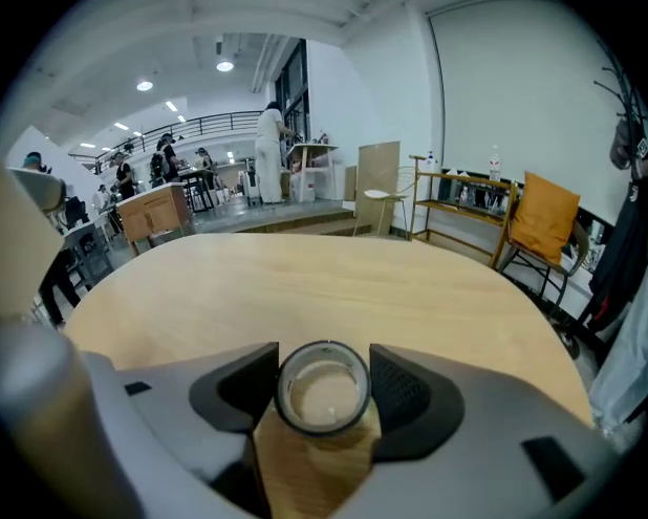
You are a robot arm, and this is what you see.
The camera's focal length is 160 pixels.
- Has the spot at pixel x=384, y=288 got more than 0.3 m of space between it and the camera?
= Nope.
- What is the distance between the camera and the spot at pixel x=346, y=333, in m? Digits only.
= 0.135
- How far is it from the spot at pixel x=384, y=288 over to the spot at pixel x=374, y=300, in m? Digits only.
= 0.027
